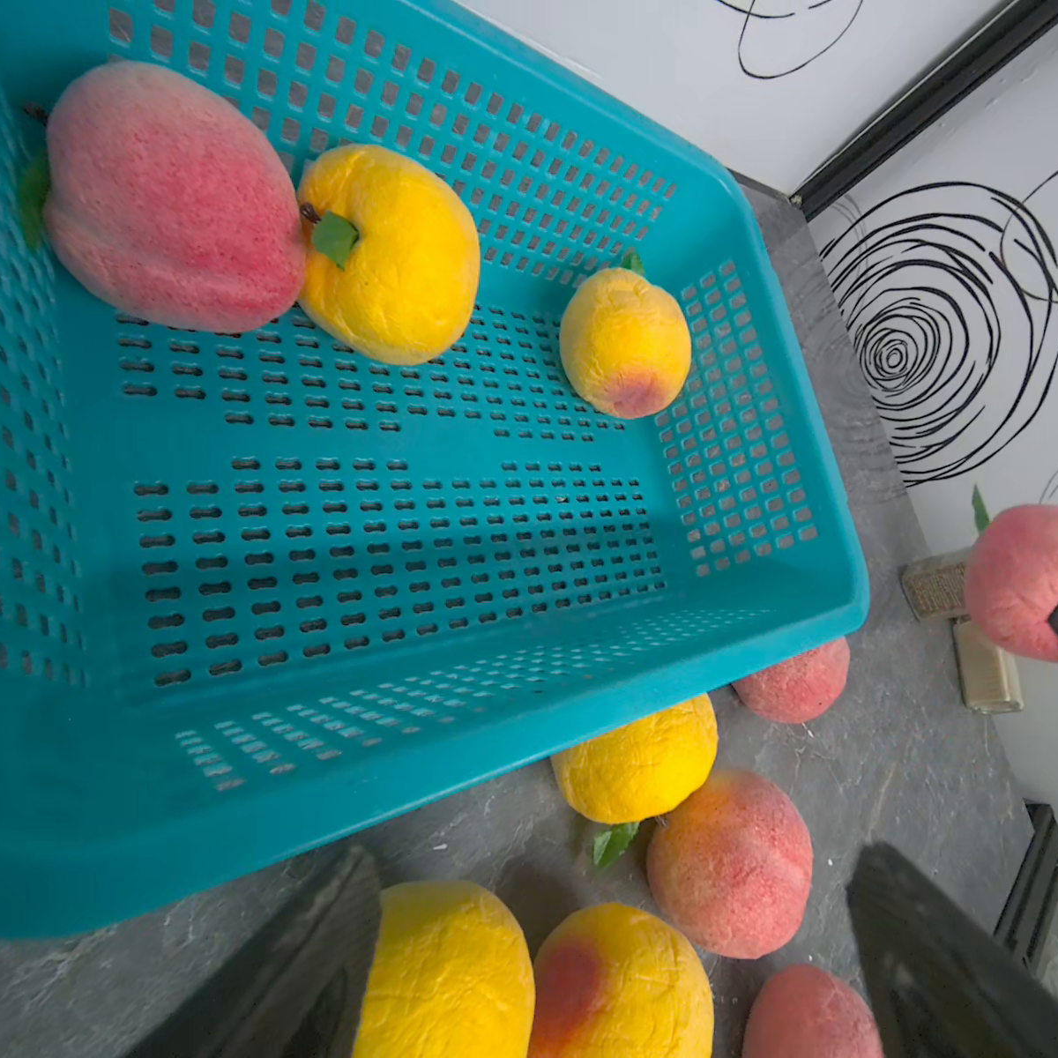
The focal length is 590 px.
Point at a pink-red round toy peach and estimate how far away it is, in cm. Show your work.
Location: (786, 692)
Edges: (750, 710), (848, 669)
Size in the image = √((848 - 750)² + (710 - 669)²) = 106 px
Physical size ≈ 6.2 cm
Distance from the camera = focal length × physical size / size in the image = 590 × 6.2 / 106 = 34.5 cm
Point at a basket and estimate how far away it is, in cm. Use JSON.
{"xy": [215, 592], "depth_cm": 21.6}
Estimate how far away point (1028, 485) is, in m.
0.646
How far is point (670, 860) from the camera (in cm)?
27.6
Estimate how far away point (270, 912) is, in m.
0.201
